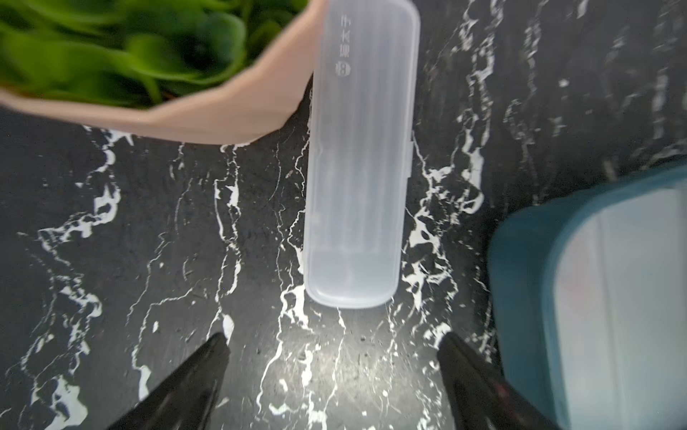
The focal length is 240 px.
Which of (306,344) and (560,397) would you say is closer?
(560,397)

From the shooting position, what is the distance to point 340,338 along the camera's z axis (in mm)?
198

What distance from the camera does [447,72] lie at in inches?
7.41

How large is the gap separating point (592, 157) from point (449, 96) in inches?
5.40

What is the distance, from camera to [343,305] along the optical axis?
0.639 feet

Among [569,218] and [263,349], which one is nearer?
[569,218]

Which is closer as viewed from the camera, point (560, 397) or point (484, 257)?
point (560, 397)

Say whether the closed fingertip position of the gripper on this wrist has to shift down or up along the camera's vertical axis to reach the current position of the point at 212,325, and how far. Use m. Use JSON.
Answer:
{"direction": "down", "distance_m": 0.034}

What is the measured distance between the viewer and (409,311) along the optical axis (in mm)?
202

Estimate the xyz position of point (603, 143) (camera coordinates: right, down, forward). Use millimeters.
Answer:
(229, -53, 205)

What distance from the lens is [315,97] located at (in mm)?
181

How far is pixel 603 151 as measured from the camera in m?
0.21

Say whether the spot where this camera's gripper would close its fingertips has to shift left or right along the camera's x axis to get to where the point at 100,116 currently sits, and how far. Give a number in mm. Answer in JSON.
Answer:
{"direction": "left", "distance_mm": 61}

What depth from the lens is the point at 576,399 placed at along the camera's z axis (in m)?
0.19

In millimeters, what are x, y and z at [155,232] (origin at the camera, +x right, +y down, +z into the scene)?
(-134, 16, 178)

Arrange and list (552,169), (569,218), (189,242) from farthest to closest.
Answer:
1. (552,169)
2. (189,242)
3. (569,218)

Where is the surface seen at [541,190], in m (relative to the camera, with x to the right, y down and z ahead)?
(0.174, -0.015, 0.203)

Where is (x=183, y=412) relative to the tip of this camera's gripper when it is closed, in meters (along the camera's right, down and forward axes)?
(-0.041, 0.001, -0.031)

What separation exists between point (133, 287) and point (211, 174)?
3.88 inches

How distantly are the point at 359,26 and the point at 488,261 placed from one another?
7.66 inches

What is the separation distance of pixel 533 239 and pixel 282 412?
0.22m

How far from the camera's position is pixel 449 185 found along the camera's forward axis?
196mm

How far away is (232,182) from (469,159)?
18.8 centimetres

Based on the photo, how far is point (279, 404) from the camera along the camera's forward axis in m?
0.20

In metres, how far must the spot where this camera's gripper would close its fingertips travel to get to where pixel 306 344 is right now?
0.12

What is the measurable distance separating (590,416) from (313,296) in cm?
23.7

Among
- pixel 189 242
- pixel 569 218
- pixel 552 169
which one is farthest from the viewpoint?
pixel 552 169
